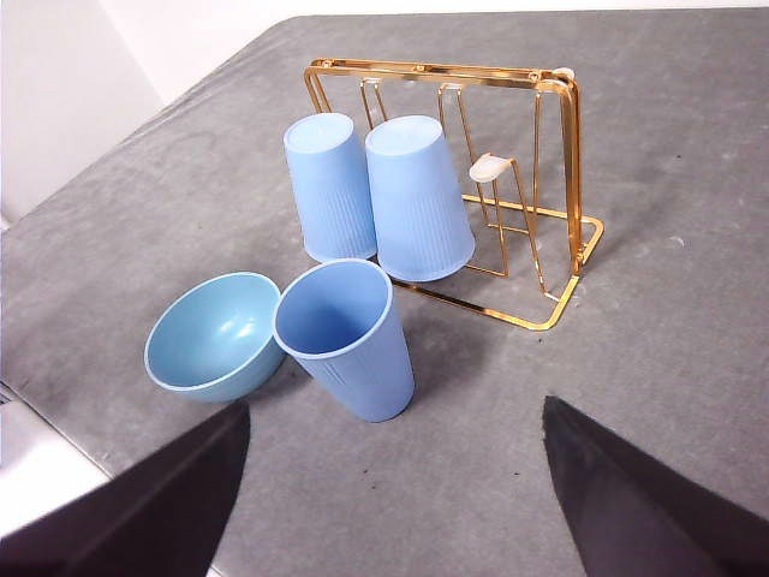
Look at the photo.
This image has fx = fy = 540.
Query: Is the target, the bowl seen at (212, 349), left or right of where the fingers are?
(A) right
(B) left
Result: (B)
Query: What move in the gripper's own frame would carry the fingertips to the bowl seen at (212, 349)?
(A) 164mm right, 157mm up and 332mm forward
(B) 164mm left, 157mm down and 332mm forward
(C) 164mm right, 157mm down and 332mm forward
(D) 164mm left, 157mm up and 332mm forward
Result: (B)
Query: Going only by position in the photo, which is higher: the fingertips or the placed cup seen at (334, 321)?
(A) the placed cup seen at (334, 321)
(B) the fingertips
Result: (A)
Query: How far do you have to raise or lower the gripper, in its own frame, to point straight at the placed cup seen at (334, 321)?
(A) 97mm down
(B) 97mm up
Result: (A)
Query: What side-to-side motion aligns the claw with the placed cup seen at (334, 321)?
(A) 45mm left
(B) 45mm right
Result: (A)
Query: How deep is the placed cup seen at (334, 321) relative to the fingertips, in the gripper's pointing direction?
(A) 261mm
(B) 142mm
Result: (A)
